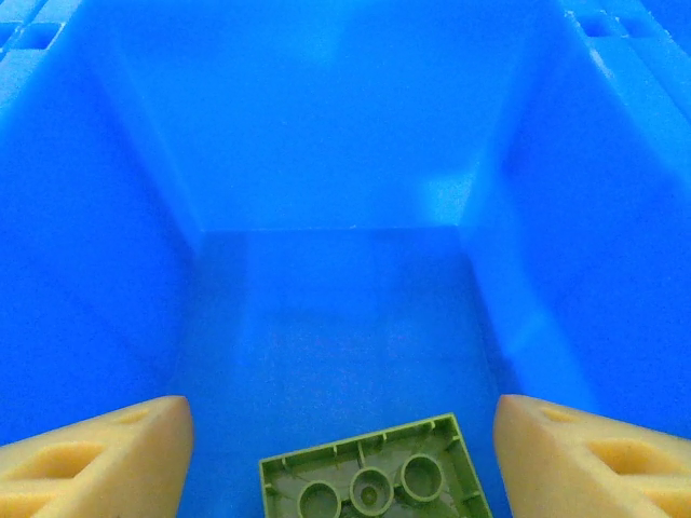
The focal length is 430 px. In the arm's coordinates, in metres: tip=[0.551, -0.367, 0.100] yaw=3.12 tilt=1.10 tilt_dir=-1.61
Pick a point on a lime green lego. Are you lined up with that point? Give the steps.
Lime green lego: pixel (411, 469)
Where the gripper would land if lowered vertically: (336, 470)
Error right in the picture ≈ 0.024 m
Error up in the picture ≈ -0.001 m
Picture right, in the arm's axes = (cos(yaw), sin(yaw)) = (cos(3.12), sin(3.12)) = (-1.000, 0.022)
Picture up, in the arm's axes = (-sin(yaw), cos(yaw)) = (-0.022, -1.000)
Move = error right × picture right + error up × picture up = 0.024 × (-1.000, 0.022) + (-0.001) × (-0.022, -1.000) = (-0.024, 0.002) m
Target = tip + move = (0.551, -0.367) + (-0.024, 0.002) = (0.527, -0.365) m
Length of the move = √((-0.024)² + 0.002²) = 0.024 m
Lined up (within 0.02 m)? 0.024 ≥ 0.02, so no
